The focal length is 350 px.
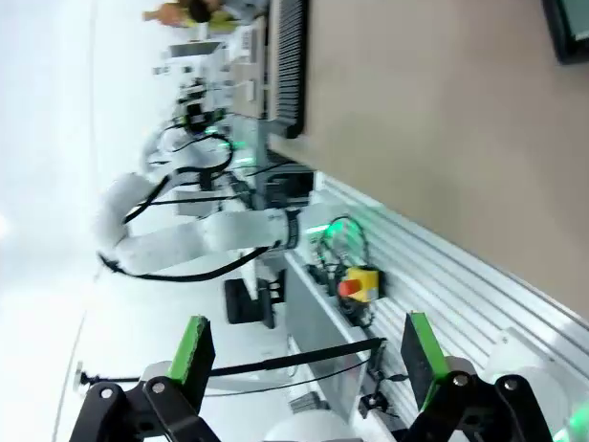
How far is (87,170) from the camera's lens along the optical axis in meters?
4.472

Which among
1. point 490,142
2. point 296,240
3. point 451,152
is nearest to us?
point 490,142

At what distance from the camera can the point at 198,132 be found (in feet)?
3.331

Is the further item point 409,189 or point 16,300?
point 16,300

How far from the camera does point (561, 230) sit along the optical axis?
245mm

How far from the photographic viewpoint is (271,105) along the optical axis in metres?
1.062

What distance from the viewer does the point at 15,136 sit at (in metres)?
3.847

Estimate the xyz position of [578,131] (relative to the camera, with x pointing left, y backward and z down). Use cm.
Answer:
(-24.5, -21.6, -7.9)

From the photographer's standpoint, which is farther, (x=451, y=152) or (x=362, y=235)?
(x=362, y=235)

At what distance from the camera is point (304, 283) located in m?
1.177

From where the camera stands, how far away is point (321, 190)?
3.621 feet

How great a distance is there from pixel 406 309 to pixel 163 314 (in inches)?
147.21

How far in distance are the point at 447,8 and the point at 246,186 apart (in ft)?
6.339

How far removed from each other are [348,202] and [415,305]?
1.182 ft

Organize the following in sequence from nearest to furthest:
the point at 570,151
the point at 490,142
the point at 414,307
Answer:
the point at 570,151 → the point at 490,142 → the point at 414,307

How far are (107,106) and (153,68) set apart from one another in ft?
2.788

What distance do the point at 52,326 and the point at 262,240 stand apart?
376.2 centimetres

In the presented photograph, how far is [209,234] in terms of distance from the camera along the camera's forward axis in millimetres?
932

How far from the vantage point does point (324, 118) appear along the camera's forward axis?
714 millimetres

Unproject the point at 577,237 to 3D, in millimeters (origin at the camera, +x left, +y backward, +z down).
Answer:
(-248, -229, 13)

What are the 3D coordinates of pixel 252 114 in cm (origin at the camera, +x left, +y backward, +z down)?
(25.2, -201.0, -64.6)

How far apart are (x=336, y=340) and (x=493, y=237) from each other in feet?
2.370

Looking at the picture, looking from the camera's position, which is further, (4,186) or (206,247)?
(4,186)
